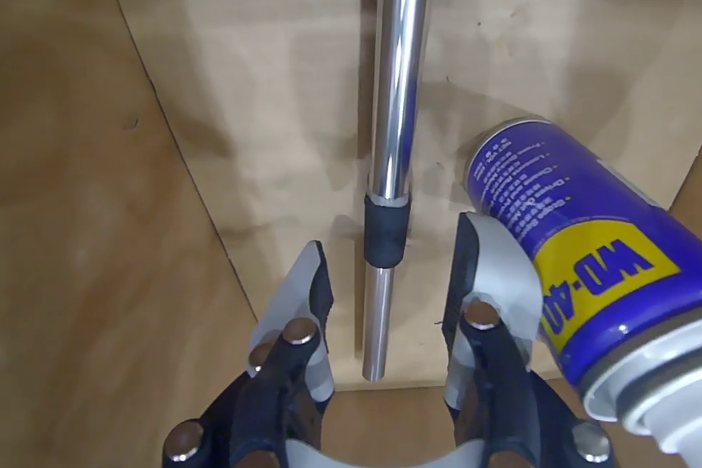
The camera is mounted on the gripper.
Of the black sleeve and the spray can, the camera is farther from the black sleeve.
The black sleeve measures 0.018 meters across.
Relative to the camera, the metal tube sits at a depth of 0.105 meters.
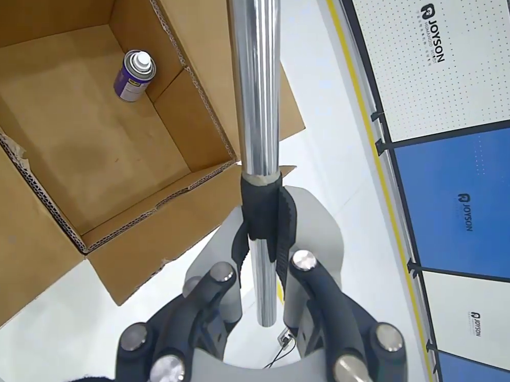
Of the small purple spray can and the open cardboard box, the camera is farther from the small purple spray can.
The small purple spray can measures 0.045 meters across.
